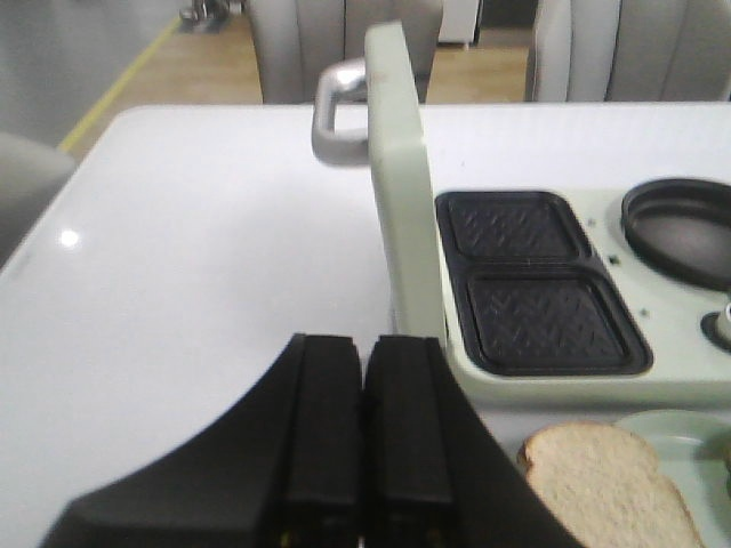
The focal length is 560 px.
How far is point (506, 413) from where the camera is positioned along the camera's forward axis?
1.469 feet

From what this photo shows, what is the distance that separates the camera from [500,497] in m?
0.072

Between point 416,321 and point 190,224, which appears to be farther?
point 190,224

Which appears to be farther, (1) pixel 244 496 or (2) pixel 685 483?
(2) pixel 685 483

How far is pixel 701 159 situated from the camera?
76.8cm

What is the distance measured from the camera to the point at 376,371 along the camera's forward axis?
10.3 cm

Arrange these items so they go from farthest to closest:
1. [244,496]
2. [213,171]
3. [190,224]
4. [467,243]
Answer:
[213,171] → [190,224] → [467,243] → [244,496]

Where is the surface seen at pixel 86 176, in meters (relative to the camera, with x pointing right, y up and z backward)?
(-0.358, 0.092, -0.720)

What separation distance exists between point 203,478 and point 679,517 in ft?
1.365

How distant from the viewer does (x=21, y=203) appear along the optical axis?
70.3 centimetres

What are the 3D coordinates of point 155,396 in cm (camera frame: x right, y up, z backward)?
(-17.2, -12.1, -46.1)

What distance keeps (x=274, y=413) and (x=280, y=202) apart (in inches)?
23.88

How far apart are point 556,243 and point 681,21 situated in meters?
1.044

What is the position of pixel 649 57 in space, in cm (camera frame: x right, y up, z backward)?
(65.7, 44.4, -131.3)

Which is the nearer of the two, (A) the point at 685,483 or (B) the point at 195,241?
(A) the point at 685,483

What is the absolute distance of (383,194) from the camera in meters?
0.303

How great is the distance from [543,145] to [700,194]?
256 millimetres

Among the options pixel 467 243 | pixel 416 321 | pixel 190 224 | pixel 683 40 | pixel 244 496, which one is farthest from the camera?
pixel 683 40

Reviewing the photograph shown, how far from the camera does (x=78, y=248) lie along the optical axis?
1.994ft

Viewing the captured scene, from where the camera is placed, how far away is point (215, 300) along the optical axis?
54.8cm

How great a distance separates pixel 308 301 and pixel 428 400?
461 mm

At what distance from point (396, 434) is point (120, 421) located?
1.393 feet

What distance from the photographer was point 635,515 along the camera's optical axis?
1.230 feet
